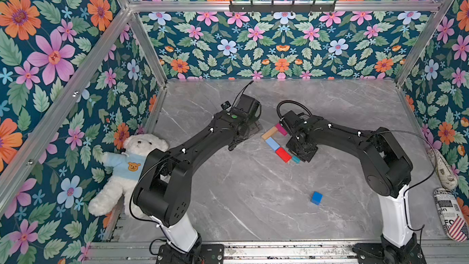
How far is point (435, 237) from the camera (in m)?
0.801
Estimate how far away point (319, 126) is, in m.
0.696
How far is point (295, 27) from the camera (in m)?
1.046
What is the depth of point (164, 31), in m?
1.049
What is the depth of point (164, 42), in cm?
109.5
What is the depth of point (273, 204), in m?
0.856
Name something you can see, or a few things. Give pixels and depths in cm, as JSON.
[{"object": "wooden block", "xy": [265, 137], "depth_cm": 101.4}, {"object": "black hook rail", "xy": [272, 8], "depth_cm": 93.3}]
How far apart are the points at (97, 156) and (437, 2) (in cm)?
132.8
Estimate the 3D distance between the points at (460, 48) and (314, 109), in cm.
57.7
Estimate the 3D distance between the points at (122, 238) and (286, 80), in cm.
90.5
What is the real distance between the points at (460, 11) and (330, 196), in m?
0.804
